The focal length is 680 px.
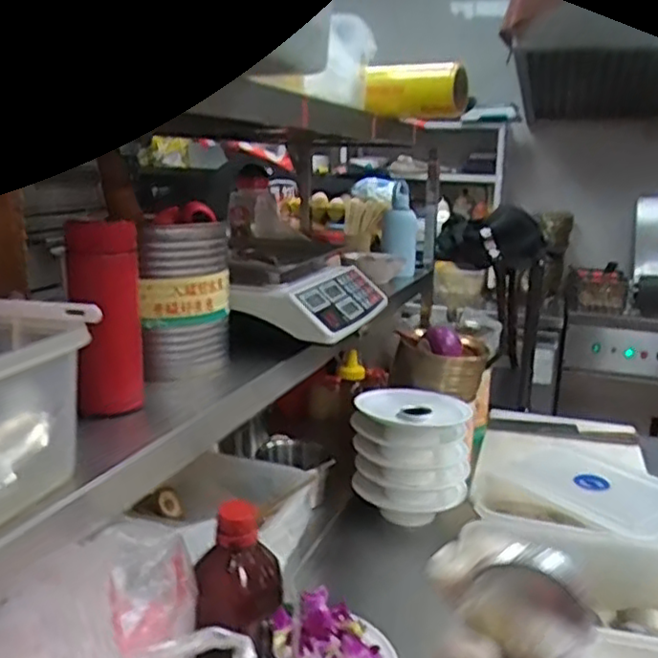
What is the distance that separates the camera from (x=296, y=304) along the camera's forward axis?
2.933 ft

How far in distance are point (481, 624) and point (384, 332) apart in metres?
1.572

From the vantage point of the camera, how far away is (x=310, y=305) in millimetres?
917

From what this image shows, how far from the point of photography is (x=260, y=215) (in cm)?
144.6

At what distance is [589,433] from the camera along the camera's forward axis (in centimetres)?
161.8

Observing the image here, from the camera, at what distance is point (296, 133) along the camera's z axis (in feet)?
5.676

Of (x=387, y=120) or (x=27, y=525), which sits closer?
(x=27, y=525)

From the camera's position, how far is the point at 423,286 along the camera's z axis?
70.48 inches

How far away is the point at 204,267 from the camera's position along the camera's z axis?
0.766 metres

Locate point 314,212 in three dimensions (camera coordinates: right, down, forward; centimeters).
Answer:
(-4.0, -31.7, 186.1)

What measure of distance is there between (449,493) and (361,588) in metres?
0.244

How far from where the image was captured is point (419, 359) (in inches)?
52.10

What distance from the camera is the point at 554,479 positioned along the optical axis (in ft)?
3.820

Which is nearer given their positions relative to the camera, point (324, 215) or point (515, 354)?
point (324, 215)

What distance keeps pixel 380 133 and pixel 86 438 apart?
2.934 ft

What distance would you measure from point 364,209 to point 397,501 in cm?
81.0

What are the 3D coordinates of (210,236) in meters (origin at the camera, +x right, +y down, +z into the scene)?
(-0.133, -0.104, 0.768)

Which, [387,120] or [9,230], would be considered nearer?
[9,230]

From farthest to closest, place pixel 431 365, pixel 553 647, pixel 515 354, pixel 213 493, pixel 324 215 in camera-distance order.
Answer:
pixel 515 354 → pixel 324 215 → pixel 431 365 → pixel 213 493 → pixel 553 647

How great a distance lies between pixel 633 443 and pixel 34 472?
145.0 centimetres

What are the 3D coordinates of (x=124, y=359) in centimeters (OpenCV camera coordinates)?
(-19.7, 2.9, 65.8)

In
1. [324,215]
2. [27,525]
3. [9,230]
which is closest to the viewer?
[27,525]

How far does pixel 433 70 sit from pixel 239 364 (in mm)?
642
